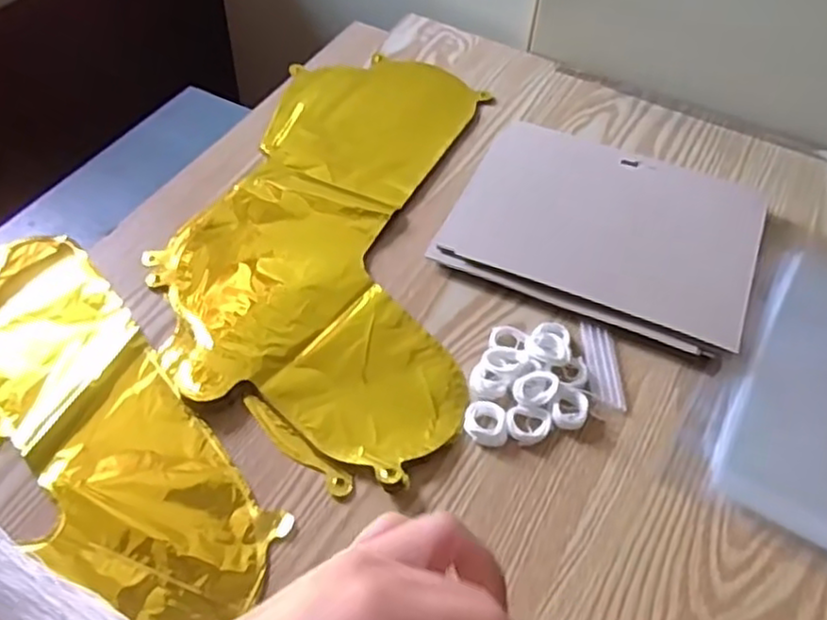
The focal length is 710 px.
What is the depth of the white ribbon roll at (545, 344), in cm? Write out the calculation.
Endpoints: (525, 344), (571, 344)
Physical size ≈ 3.1 cm
Apparent size = 571 − 525 = 46 px
Depth = focal length × physical size / apparent size = 710 × 3.1 / 46 = 47.8 cm
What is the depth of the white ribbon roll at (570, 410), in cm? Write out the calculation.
Endpoints: (567, 385), (567, 431)
Physical size ≈ 2.9 cm
Apparent size = 431 − 385 = 46 px
Depth = focal length × physical size / apparent size = 710 × 2.9 / 46 = 44.8 cm
